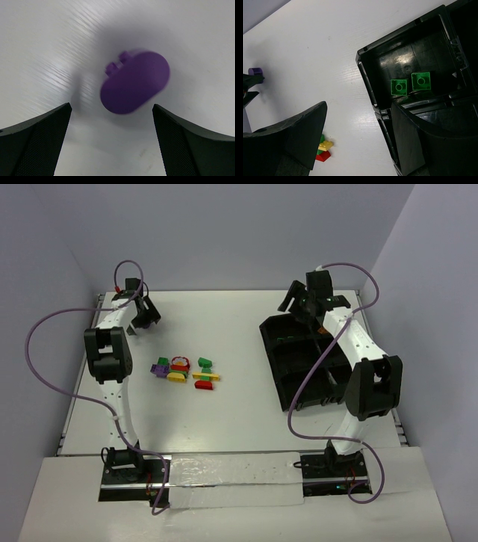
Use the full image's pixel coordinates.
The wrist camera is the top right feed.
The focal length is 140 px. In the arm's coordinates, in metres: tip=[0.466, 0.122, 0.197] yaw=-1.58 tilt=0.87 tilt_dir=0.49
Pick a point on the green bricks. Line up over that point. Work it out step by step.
Green bricks: at (399, 87)
Going straight down, the gripper lands at: (400, 87)
Error right in the image ≈ -0.003 m
Error up in the image ≈ -0.002 m
Image right, in the arm's axes = (cos(yaw), sin(yaw)) = (cos(-1.58), sin(-1.58)) = (-0.009, -1.000)
Image up, in the arm's axes = (-sin(yaw), cos(yaw)) = (1.000, -0.009)
Move = error right · image right + error up · image up = -0.003 · (-0.009, -1.000) + (-0.002) · (1.000, -0.009) = (-0.002, 0.003) m
Goal = tip + move = (0.466, 0.122) + (-0.002, 0.003) = (0.464, 0.125) m
Distance to move = √((-0.002)² + 0.003²) = 0.004 m
Lined up before moving (within 0.02 m)? 0.004 < 0.02, so yes
